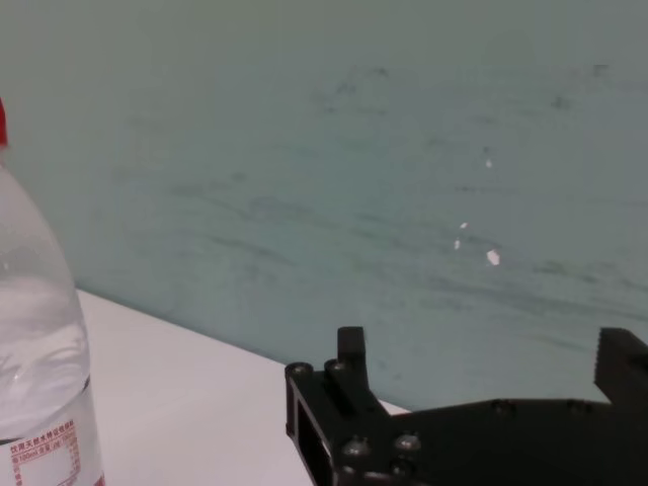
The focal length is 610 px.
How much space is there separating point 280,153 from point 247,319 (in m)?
0.17

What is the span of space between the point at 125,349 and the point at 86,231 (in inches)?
9.25

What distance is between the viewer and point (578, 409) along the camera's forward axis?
0.12 meters

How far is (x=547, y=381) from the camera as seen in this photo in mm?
378

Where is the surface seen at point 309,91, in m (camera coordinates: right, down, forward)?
(-0.018, -0.122, 0.467)

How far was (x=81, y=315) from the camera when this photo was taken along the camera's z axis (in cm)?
21.4

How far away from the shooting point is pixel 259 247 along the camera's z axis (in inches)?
21.35

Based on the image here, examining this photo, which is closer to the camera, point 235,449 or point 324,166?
point 235,449

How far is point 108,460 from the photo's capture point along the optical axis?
1.330 feet

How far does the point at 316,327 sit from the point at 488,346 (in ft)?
0.52

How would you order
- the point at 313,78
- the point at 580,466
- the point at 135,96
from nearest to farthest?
the point at 580,466 → the point at 313,78 → the point at 135,96

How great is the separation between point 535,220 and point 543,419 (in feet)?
0.86

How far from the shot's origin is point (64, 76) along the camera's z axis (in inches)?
28.54

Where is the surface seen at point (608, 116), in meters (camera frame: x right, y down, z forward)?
(0.145, -0.071, 0.326)

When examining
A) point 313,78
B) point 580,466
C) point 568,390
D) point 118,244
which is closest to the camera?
point 580,466

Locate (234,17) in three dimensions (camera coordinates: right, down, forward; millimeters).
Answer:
(-81, -192, 507)

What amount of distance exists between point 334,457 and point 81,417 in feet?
0.44

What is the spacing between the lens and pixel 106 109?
0.67 metres

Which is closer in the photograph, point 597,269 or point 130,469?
point 597,269

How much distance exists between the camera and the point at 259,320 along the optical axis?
563mm

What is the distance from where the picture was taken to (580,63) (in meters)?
0.33

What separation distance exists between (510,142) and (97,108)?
19.57 inches

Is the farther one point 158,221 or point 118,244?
point 118,244
